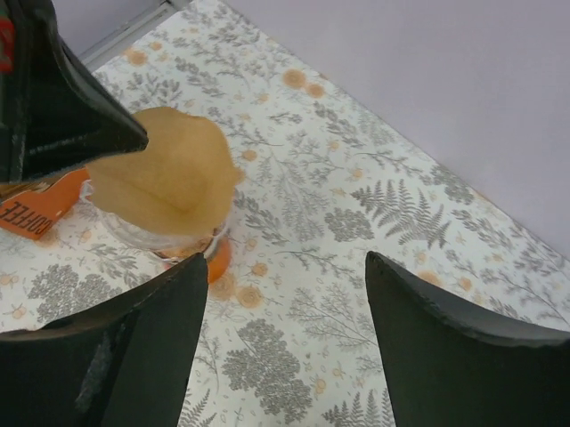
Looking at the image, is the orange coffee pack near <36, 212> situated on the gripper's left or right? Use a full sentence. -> Aligning the TCP with the orange coffee pack near <36, 212> requires a shift to the left.
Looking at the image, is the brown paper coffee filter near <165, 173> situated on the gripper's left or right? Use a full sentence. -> Aligning the TCP with the brown paper coffee filter near <165, 173> requires a shift to the left.
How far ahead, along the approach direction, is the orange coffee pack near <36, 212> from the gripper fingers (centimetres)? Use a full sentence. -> The along-axis distance from the fingertips to the orange coffee pack near <36, 212> works out to 18.3 centimetres.
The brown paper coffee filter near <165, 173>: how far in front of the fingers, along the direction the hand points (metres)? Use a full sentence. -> Projected onto the approach axis, the distance from the fingertips to the brown paper coffee filter near <165, 173> comes to 0.128 metres.
